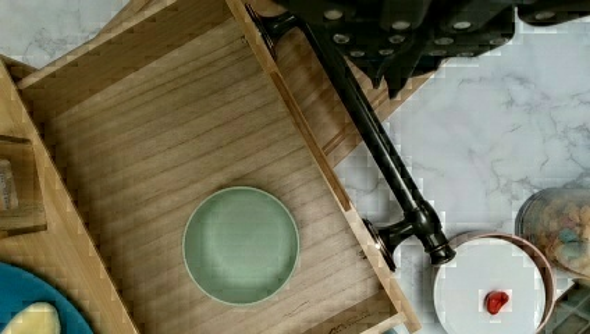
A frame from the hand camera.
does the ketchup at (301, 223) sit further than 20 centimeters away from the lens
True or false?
no ketchup in view
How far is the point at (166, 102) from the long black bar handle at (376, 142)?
23.1 centimeters
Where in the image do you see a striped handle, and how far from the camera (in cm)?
not in the image
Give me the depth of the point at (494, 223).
47.8 centimeters
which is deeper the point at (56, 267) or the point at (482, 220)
the point at (482, 220)
